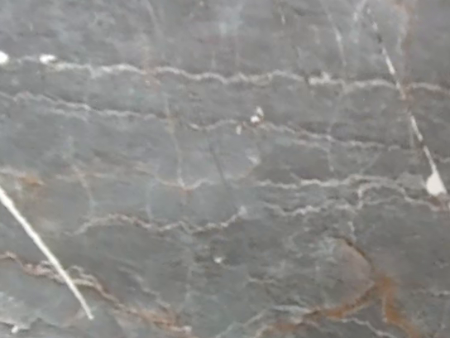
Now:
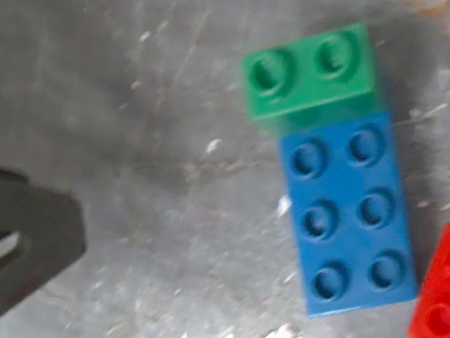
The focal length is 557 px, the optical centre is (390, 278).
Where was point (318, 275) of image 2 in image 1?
out of view
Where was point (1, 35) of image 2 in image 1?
out of view
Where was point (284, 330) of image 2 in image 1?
out of view
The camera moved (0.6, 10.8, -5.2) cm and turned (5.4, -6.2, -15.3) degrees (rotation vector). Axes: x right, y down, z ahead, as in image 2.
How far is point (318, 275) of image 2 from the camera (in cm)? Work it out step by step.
In image 1: out of view, so can't triangulate
Estimated depth ≈ 14.9 cm
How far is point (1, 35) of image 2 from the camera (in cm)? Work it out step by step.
In image 1: out of view, so can't triangulate
Estimated depth ≈ 18.6 cm
